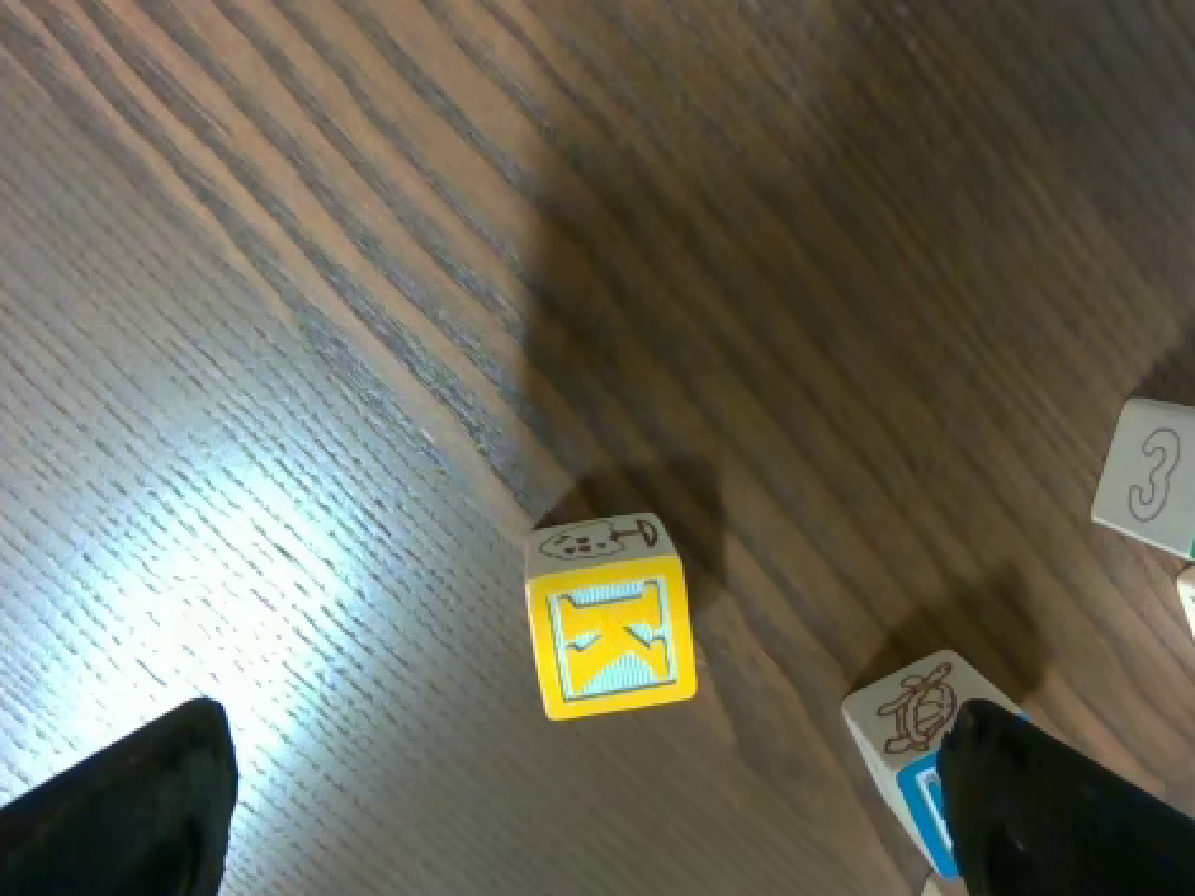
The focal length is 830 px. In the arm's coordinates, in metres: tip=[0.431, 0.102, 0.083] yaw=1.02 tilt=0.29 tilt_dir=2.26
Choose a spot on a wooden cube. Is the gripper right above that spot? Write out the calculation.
Wooden cube: at (607, 595)
Where the gripper would land: (546, 582)
Error right in the image ≈ 0.012 m
Error up in the image ≈ -0.002 m
Image right, in the arm's axes = (cos(yaw), sin(yaw)) = (cos(1.02), sin(1.02)) = (0.523, 0.852)
Image up, in the arm's axes = (-sin(yaw), cos(yaw)) = (-0.852, 0.523)
Move = error right × image right + error up × image up = 0.012 × (0.523, 0.852) + (-0.002) × (-0.852, 0.523) = (0.008, 0.009) m
New position = tip + move = (0.431, 0.102) + (0.008, 0.009) = (0.439, 0.111) m
Distance to move = √(0.008² + 0.009²) = 0.012 m
Lined up (within 0.02 m)? 0.012 < 0.02, so yes
